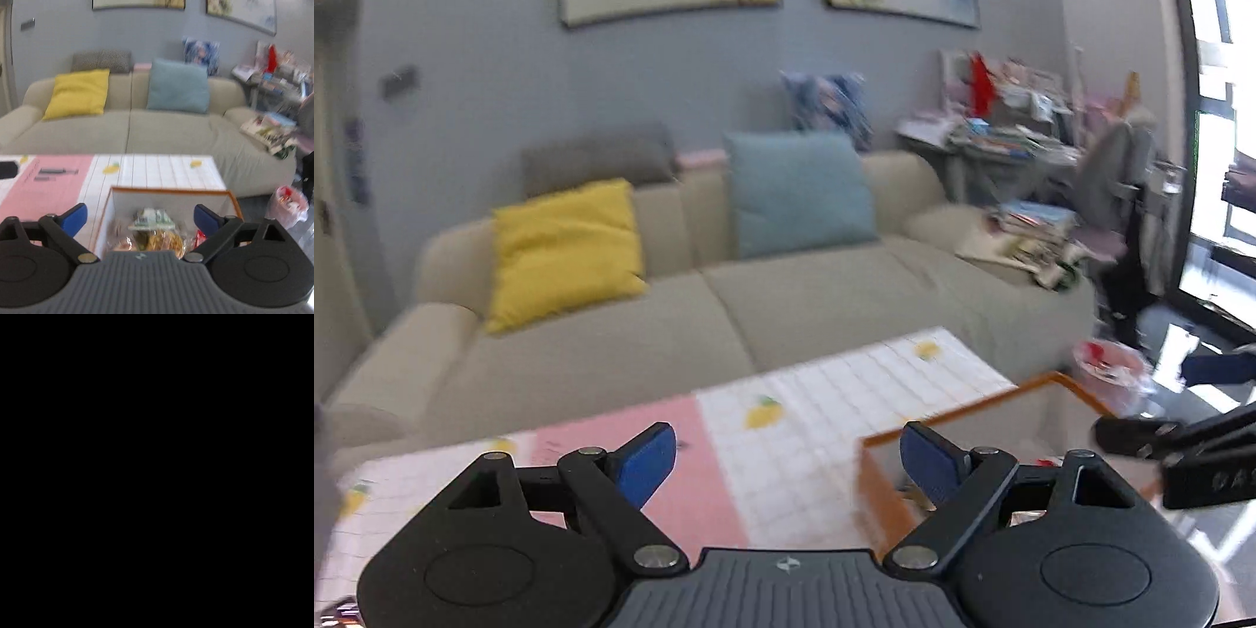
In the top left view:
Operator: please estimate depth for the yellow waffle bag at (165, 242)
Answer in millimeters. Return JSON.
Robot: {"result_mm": 340}
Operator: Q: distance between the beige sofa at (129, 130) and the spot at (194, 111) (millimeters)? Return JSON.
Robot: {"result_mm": 510}
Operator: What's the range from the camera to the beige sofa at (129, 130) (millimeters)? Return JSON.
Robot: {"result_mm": 981}
